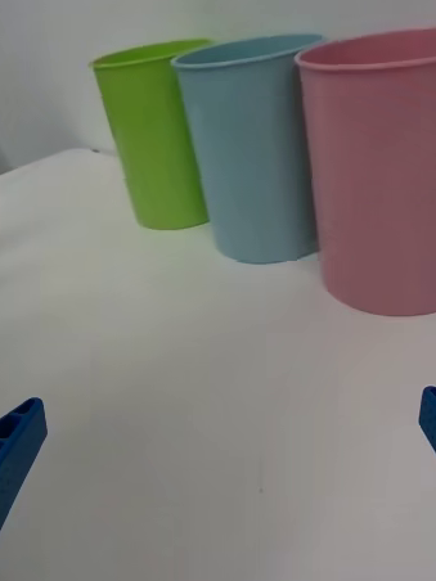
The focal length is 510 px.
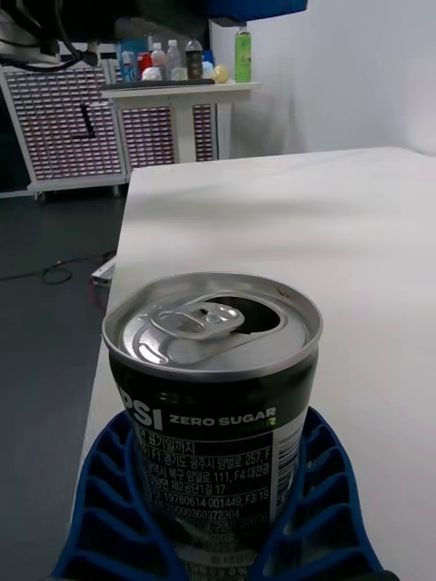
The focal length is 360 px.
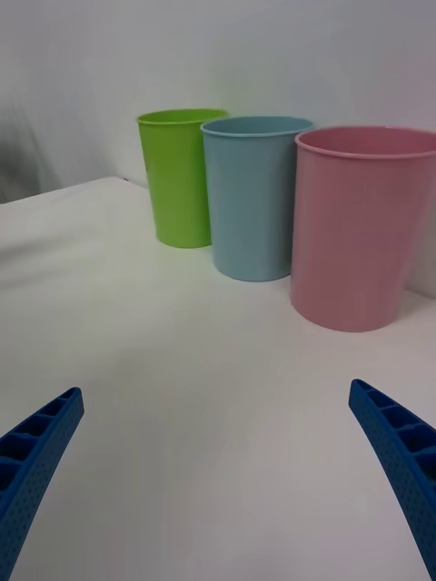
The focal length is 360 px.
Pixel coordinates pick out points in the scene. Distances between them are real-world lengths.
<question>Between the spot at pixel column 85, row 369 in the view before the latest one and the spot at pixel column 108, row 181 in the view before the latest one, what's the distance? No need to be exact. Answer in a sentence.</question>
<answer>As the crow flies, the spot at pixel column 85, row 369 in the view before the latest one to the spot at pixel column 108, row 181 in the view before the latest one is 2167 millimetres.</answer>
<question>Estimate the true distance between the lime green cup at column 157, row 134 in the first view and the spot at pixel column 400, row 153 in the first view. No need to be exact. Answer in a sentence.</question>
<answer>The 3D distance between the lime green cup at column 157, row 134 in the first view and the spot at pixel column 400, row 153 in the first view comes to 330 millimetres.</answer>
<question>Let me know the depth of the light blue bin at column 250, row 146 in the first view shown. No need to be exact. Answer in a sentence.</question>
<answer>From the lens, the light blue bin at column 250, row 146 in the first view shown is about 499 millimetres away.</answer>
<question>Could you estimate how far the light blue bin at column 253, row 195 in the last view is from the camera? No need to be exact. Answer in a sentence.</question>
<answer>Looking through the camera, the light blue bin at column 253, row 195 in the last view is about 489 millimetres away.</answer>
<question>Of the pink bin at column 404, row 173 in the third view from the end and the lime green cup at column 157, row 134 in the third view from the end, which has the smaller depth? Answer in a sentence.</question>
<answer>Of the pink bin at column 404, row 173 in the third view from the end and the lime green cup at column 157, row 134 in the third view from the end, the shallower in depth is the pink bin.</answer>
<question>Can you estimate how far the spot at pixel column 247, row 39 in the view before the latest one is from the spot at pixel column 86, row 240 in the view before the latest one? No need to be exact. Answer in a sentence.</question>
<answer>Going straight from the spot at pixel column 86, row 240 in the view before the latest one to the spot at pixel column 247, row 39 in the view before the latest one covers 1625 millimetres.</answer>
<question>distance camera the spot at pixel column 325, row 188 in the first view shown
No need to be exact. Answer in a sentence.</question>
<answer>In camera coordinates, the spot at pixel column 325, row 188 in the first view shown has a depth of 443 millimetres.</answer>
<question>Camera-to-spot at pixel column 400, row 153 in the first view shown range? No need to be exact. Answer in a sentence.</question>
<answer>Seen from the camera, the spot at pixel column 400, row 153 in the first view shown lies at a depth of 377 millimetres.</answer>
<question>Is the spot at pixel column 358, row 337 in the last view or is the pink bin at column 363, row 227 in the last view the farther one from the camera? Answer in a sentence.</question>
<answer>Given the spot at pixel column 358, row 337 in the last view and the pink bin at column 363, row 227 in the last view, the farther one from the lens is the spot at pixel column 358, row 337 in the last view.</answer>
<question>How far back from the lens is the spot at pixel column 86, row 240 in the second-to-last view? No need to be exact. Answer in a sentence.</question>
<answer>The z-distance from the camera to the spot at pixel column 86, row 240 in the second-to-last view is 2475 millimetres.</answer>
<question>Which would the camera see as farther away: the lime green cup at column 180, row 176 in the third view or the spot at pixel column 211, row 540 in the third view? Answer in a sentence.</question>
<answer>Of the two, the lime green cup at column 180, row 176 in the third view and the spot at pixel column 211, row 540 in the third view, the farther is the lime green cup at column 180, row 176 in the third view.</answer>
